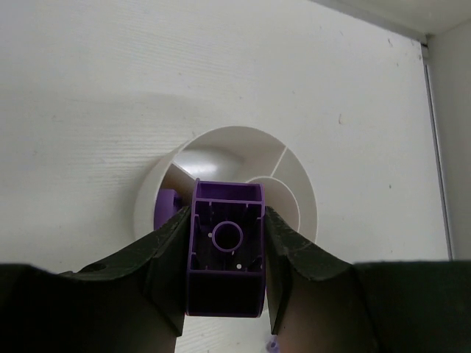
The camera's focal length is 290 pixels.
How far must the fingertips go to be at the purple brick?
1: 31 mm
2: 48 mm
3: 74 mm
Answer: 1
